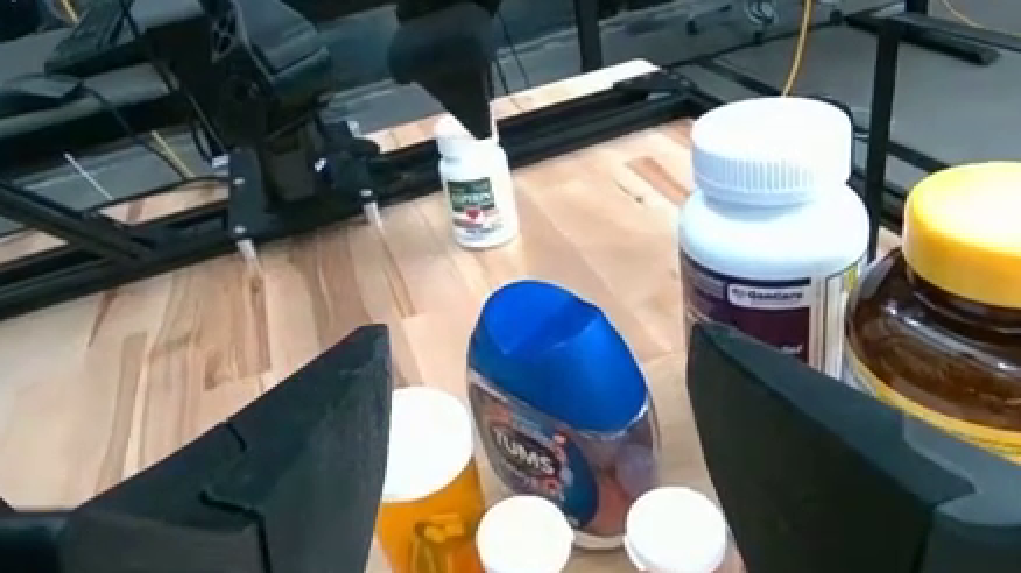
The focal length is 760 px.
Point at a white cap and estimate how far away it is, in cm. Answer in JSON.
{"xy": [770, 140], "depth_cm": 24.1}
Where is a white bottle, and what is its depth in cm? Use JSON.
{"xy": [775, 222], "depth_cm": 24.3}
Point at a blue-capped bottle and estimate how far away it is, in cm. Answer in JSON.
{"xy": [555, 385], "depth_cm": 23.1}
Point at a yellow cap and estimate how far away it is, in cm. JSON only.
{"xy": [1017, 231], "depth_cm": 16.7}
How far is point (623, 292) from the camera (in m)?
0.473
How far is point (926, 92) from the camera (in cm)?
253.1
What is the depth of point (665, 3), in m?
3.590
